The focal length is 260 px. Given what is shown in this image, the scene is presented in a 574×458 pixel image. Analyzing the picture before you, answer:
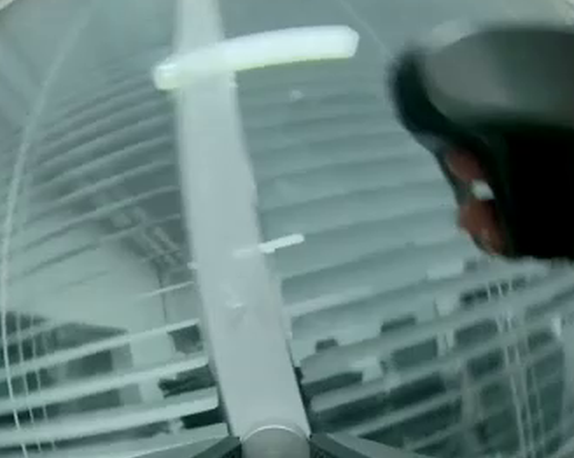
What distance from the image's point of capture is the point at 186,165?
13.8 cm

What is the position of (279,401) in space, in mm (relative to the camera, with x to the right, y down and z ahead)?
(-2, 68, 89)

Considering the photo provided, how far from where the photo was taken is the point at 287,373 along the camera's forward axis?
0.312ft

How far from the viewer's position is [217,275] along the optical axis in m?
0.114

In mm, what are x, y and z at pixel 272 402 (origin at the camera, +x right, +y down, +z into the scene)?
(-5, 68, 89)

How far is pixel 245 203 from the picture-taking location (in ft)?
0.423

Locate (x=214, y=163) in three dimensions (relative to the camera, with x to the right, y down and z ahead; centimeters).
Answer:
(-3.7, -3.5, 13.8)

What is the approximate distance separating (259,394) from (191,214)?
0.090m

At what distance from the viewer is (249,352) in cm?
9.9

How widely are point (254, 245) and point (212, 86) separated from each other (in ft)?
0.357

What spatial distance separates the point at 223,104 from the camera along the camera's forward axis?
15.5 cm

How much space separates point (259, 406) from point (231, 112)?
6.02 inches

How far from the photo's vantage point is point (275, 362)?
0.097 meters

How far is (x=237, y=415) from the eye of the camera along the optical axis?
0.283 feet

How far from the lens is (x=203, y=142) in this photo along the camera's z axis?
0.472ft
